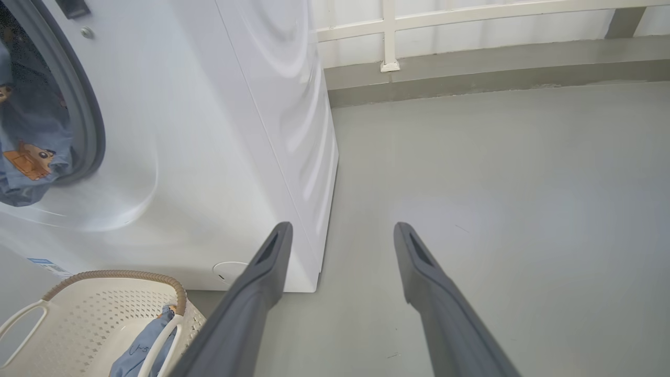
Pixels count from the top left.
Can you tell how far the spot at pixel (416, 173) is from the camera?
[1] 646 millimetres
[2] 1204 millimetres
Answer: 1
Of the spot at pixel (556, 173) and the spot at pixel (341, 65), which one is farther from the camera?
[1] the spot at pixel (556, 173)
[2] the spot at pixel (341, 65)
Answer: 2
For the spot at pixel (564, 356) and the spot at pixel (254, 58), how much farther from the camera is the first?
[1] 124 millimetres
[2] 79 millimetres
Answer: 2
The spot at pixel (56, 234) — depth?
[1] 550 millimetres
[2] 188 millimetres
[3] 385 millimetres
[4] 269 millimetres
Answer: 3
Let me know the depth of the spot at pixel (599, 47).
[1] 476 millimetres
[2] 844 millimetres
[3] 268 millimetres
Answer: 2
How far do you reckon the spot at pixel (416, 173) is from the spot at pixel (56, 234)?
[1] 705 millimetres
[2] 1123 millimetres
Answer: 1
